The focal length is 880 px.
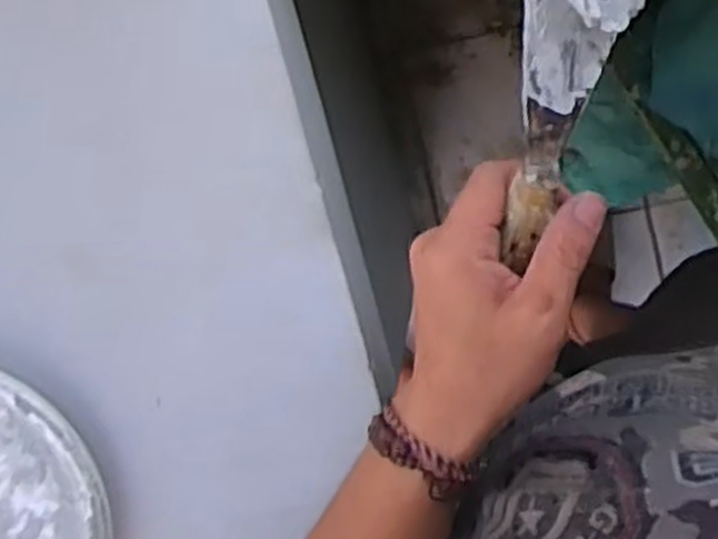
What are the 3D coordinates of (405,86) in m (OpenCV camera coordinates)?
(0.068, -0.271, 1.280)

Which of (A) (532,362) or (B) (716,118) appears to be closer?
(A) (532,362)

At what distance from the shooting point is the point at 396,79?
4.200ft

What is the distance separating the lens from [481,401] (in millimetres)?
377

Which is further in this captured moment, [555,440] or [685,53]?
[685,53]

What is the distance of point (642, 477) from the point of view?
359 mm

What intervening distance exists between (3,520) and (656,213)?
104.3cm

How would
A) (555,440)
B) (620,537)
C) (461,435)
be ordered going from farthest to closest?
(555,440)
(461,435)
(620,537)

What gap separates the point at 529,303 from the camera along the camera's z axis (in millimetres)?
358

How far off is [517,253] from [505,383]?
0.181ft

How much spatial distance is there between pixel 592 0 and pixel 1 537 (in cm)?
40.2

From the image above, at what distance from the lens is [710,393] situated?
0.444m

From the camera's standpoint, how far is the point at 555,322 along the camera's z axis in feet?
1.169

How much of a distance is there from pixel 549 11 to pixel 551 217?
0.292 feet

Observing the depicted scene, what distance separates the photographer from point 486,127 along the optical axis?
4.181 feet

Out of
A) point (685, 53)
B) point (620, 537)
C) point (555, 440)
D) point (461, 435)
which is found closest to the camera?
point (620, 537)

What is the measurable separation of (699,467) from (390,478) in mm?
127

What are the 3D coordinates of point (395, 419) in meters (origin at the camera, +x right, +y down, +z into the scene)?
(0.016, 0.067, 0.402)

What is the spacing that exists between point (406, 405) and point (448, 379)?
30mm

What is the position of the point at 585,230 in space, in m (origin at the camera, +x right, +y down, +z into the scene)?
(0.094, -0.017, 0.367)

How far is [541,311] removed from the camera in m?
0.356

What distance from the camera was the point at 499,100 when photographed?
4.120ft
